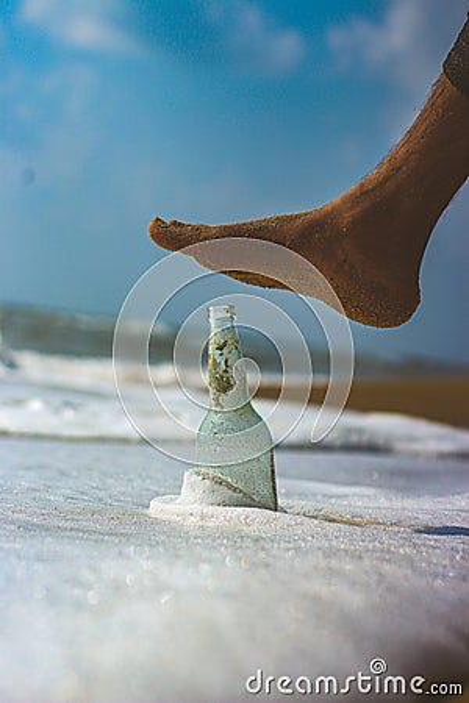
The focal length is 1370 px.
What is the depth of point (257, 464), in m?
1.23
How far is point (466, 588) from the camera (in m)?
1.01
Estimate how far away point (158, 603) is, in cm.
92.7
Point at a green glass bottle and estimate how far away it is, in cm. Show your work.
Pixel: (230, 430)
Edges: (222, 305), (235, 505)
Size in pixels = sqrt((235 - 222)**2 + (505 - 305)**2) = 200 px
Physical size ~ 18.0 cm
Distance from the camera = focal length * physical size / size in pixels = 1370 * 18.0 / 200 = 123.3 cm
